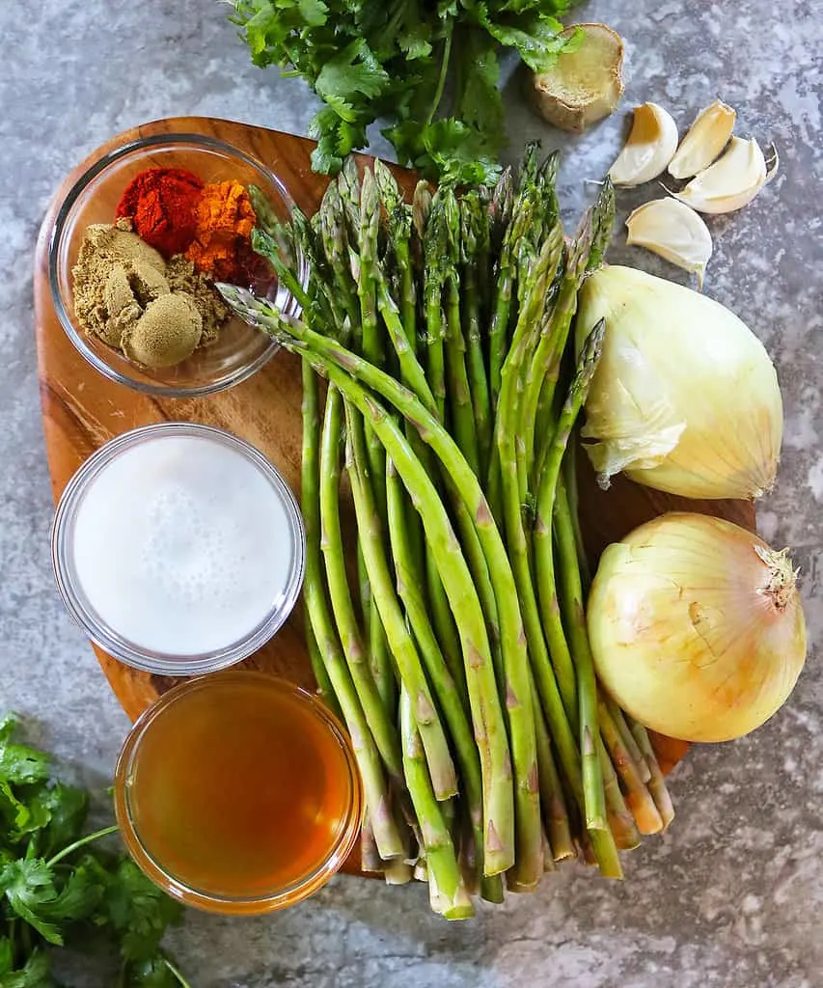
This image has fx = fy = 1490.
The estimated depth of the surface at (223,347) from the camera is 52.8 centimetres.
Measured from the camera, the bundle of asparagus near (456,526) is 50.4 centimetres away.
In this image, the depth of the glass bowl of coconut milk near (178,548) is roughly 50.4 centimetres.
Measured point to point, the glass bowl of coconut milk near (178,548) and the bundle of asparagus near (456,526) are 9.4 centimetres apart.
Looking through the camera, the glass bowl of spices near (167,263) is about 51.6 centimetres away.
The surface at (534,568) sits 51.2 centimetres from the camera.
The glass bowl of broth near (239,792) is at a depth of 51.1 centimetres.
